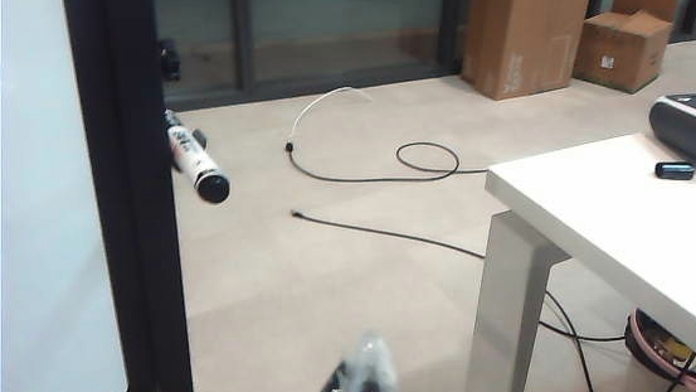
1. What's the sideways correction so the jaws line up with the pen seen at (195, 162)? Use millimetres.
left by 100 mm
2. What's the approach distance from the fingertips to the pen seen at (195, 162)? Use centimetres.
17.2 cm
